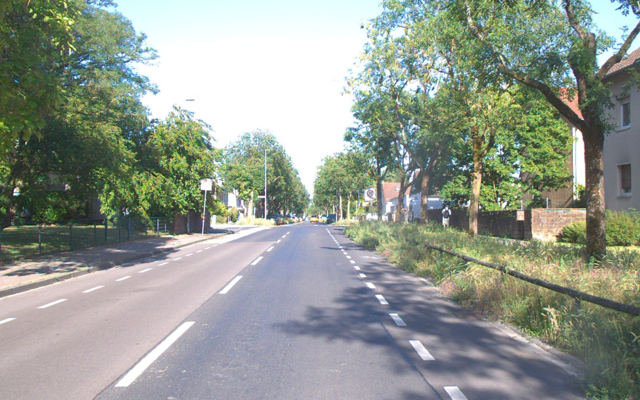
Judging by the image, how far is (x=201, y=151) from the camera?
123 ft

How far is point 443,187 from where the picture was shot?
1639 inches

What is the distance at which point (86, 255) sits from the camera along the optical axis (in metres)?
20.2

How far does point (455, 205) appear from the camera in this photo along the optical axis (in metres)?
48.5

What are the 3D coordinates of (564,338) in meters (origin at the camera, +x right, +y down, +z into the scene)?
(2.79, 1.52, 7.04)

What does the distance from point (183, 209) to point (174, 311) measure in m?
28.4

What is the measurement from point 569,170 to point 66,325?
39.6 m

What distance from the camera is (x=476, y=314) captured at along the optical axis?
9235mm

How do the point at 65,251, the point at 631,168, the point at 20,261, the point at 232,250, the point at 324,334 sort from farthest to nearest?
the point at 631,168
the point at 232,250
the point at 65,251
the point at 20,261
the point at 324,334

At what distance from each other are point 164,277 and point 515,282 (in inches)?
315

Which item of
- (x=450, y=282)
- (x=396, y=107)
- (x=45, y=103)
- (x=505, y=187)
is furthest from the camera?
(x=505, y=187)

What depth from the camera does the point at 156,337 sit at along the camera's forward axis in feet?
23.5

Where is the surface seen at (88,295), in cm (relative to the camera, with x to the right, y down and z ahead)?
(-419, 165, 1119)

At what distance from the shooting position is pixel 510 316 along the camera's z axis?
342 inches

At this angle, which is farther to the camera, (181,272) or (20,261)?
(20,261)

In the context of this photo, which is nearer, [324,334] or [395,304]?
[324,334]

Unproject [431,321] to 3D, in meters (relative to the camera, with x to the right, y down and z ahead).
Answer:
(1.51, 1.57, 8.34)

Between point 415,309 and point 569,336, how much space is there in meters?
2.85

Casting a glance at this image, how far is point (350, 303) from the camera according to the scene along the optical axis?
990cm

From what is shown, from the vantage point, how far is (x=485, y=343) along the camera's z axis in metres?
7.02

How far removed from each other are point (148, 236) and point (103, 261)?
573 inches

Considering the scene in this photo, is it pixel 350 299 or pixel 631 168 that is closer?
pixel 350 299

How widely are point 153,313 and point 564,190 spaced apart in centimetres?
4100
